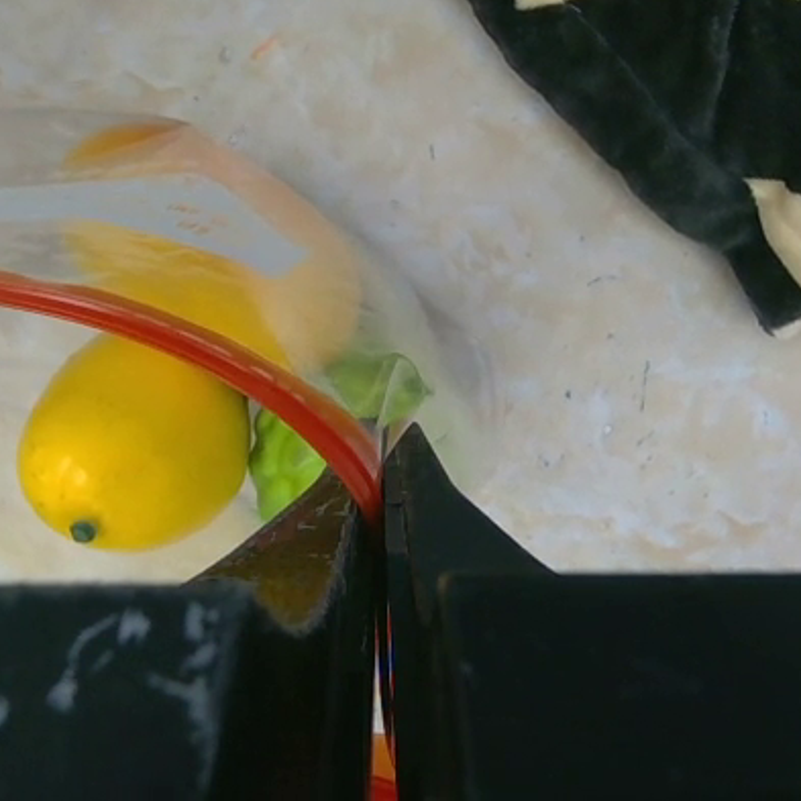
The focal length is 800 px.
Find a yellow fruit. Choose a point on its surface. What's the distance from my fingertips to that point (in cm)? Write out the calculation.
Where the fingertips would meet: at (387, 427), depth ~ 14.9 cm
Yellow fruit: at (133, 449), depth ~ 21.5 cm
Forward = object depth - fingertip depth = 21.5 - 14.9 = 6.6 cm
Right of the fingertips ~ -7.0 cm
Down from the fingertips ~ 1.5 cm
Total distance = sqrt(forward**2 + right**2 + down**2) = sqrt(6.6**2 + (-7.0)**2 + 1.5**2) = 9.7 cm
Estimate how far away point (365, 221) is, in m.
0.37
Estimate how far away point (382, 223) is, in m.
0.37
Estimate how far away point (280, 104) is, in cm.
37.0
